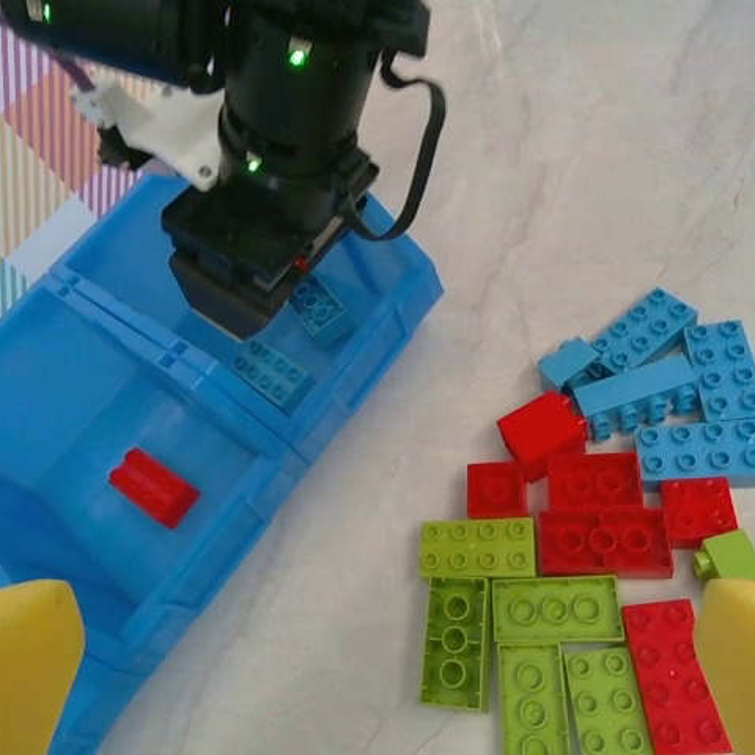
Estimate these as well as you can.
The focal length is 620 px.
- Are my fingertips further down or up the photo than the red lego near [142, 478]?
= down
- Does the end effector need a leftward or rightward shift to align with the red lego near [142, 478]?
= left
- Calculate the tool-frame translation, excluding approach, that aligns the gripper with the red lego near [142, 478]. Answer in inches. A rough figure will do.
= left: 7, down: 7
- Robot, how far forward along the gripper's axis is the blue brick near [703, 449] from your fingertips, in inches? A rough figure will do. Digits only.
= 8
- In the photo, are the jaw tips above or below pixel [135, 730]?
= above
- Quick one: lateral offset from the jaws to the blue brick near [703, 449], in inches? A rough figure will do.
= right: 7
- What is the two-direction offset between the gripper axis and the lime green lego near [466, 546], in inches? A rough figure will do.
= right: 2, down: 6
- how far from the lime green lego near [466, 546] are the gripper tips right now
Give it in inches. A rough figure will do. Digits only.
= 10
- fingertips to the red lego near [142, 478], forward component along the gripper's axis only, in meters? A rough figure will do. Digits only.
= 0.29
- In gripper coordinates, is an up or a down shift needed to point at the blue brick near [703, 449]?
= down
